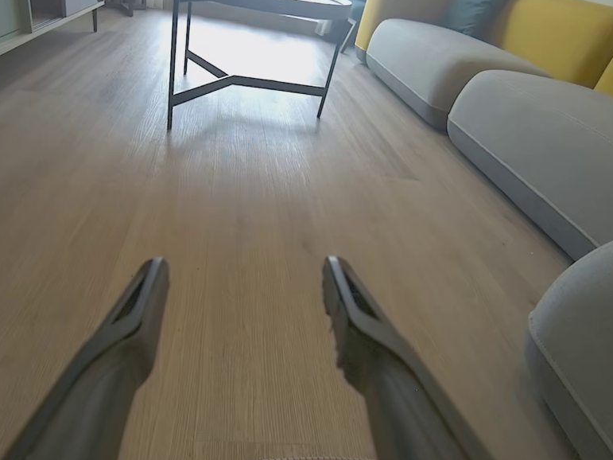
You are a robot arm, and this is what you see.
Prompt: Distance of the point at (x=428, y=158) from camera < 2.3 ft?
Response: No.

Prompt: The point at (x=532, y=339) is how far from the point at (x=173, y=122)? In feet, please. Leave out the unit.
Response: 4.0

Prompt: How far away from the viewer does the point at (x=173, y=122) sit? In feet, please. Leave out the unit.
Response: 4.4

Prompt: What distance is there between the point at (x=398, y=26) and the point at (x=533, y=117)? In feet, please. Leave out the unit.
Response: 4.1

Prompt: In this picture, how far from the camera is the point at (x=605, y=347)? In feet, please. Leave out the unit.
Response: 1.9

Prompt: When you look at this picture and think about how far things are from the camera, which would you say is nearer, the point at (x=581, y=377) or the point at (x=532, y=339)?
Response: point at (x=581, y=377)

Prompt: What depth would a depth sensor at the camera report for the point at (x=398, y=26)? In feet, please. Leave out the unit.
Response: 7.3

Prompt: Estimate how far from the lens the point at (x=533, y=117) is. In feet, please. Leave out the unit.
Response: 4.2

